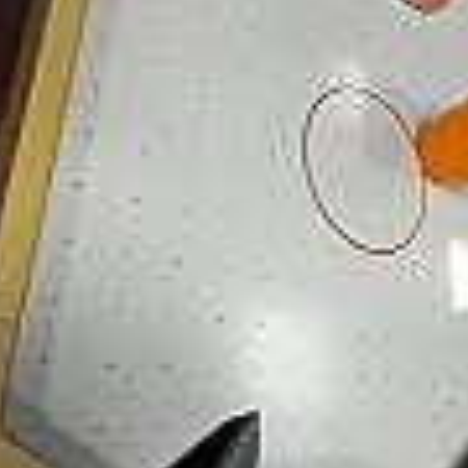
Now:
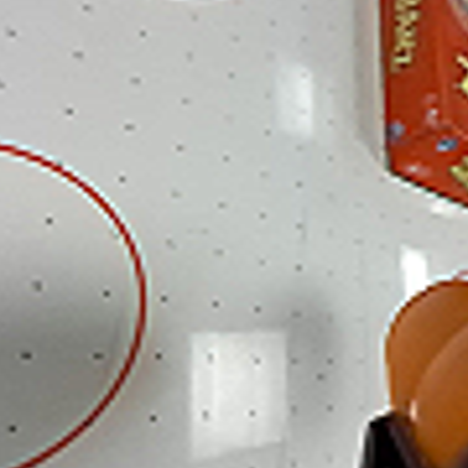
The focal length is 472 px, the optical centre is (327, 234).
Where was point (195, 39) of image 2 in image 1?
[428, 39]
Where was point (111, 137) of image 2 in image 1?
[402, 94]
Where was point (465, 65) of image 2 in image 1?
out of view
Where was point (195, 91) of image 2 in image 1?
[430, 70]
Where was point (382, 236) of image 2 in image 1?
out of view
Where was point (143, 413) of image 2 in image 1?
[425, 242]
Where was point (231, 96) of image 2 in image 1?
[445, 74]
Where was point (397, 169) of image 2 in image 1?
out of view
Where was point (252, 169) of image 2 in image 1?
hidden
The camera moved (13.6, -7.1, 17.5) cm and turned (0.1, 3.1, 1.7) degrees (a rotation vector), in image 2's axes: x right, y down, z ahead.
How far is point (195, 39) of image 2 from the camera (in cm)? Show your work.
Match in image 1: (428, 39)
Lens distortion: small
With the camera's turn undone = (428, 39) rotated by (-0.1, -3.1, -1.7) degrees = (396, 39)
Parallax in x = 396 - 195 = 201 px
Pixels from centre = 396 - 327 = 69 px
Depth = (focal length * move right - pixels from centre * move ahead) / parallax = (472 * 13.6 - 69 * 17.5) / 201 = (6419.2 - 1207.5) / 201 = 5211.7 / 201 = 25.9 cm
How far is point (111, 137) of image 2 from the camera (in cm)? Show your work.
Match in image 1: (402, 94)
Lens distortion: small
With the camera's turn undone = (402, 94) rotated by (-0.1, -3.1, -1.7) degrees = (372, 94)
Parallax in x = 372 - 111 = 261 px
Pixels from centre = 372 - 327 = 45 px
Depth = (focal length * move right - pixels from centre * move ahead) / parallax = (472 * 13.6 - 45 * 17.5) / 261 = (6419.2 - 787.5) / 261 = 5631.7 / 261 = 21.6 cm
